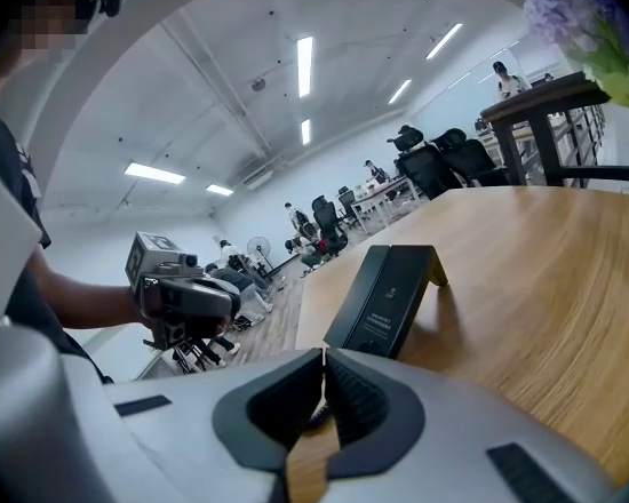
Find the distance between the spot at pixel (265, 254) and the camera. Give it in m. Format: JSON
Answer:
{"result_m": 5.01}
whats closer to the camera the spot at pixel (347, 178) or the spot at pixel (326, 237)
Format: JSON
Answer:
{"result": "spot at pixel (326, 237)"}
Find the depth of the spot at pixel (222, 214). Give it in m. Format: JSON
Answer:
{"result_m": 5.05}
Say which is more distant from the camera: the spot at pixel (345, 186) or the spot at pixel (344, 244). Format: JSON
Answer:
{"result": "spot at pixel (345, 186)"}
How far does the camera sit from the spot at pixel (268, 120)? Give it in m. Format: JSON
Answer:
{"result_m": 3.30}
